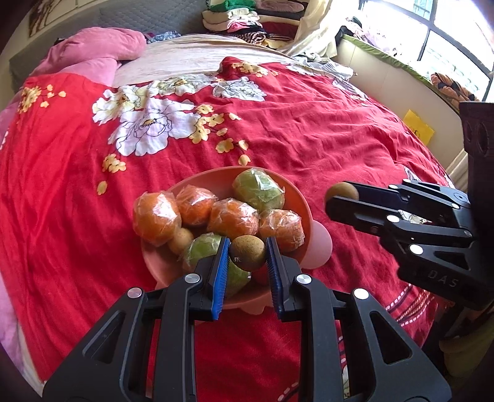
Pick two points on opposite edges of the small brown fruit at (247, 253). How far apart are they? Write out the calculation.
True size ≈ 2.2 cm
Edges: (247, 235), (247, 271)
Apparent size = 271 - 235 = 36 px
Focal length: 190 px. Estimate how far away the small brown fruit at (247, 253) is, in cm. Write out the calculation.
Distance from the camera = focal length · true size / apparent size = 190 · 2.2 / 36 = 11.6 cm
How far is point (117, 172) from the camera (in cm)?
18.6
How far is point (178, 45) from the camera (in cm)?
78.0
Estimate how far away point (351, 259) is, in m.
0.161
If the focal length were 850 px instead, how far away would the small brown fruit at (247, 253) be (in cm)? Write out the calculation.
Distance from the camera = focal length · true size / apparent size = 850 · 2.2 / 36 = 51.9 cm
